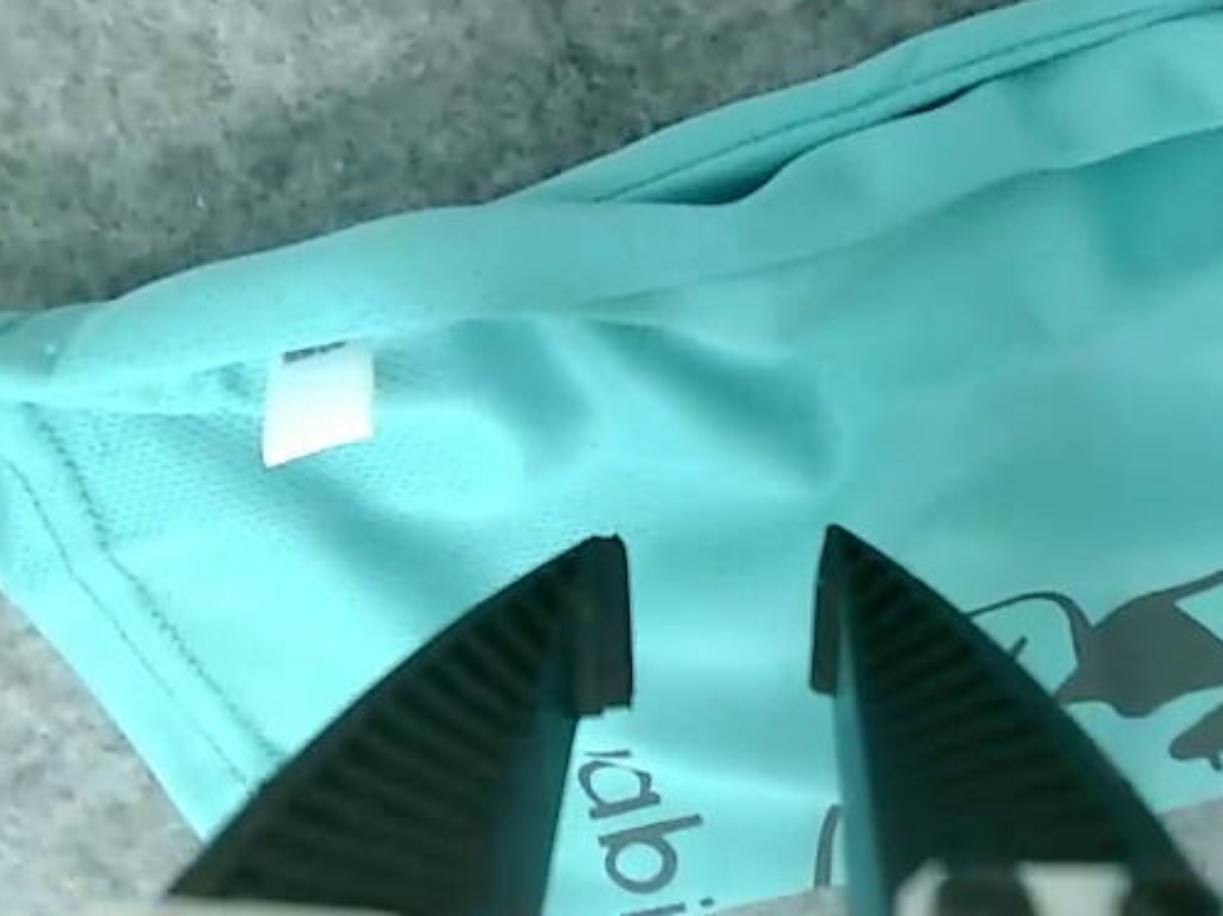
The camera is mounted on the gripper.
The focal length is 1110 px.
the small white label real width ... 1.2 cm
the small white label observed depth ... 12.2 cm
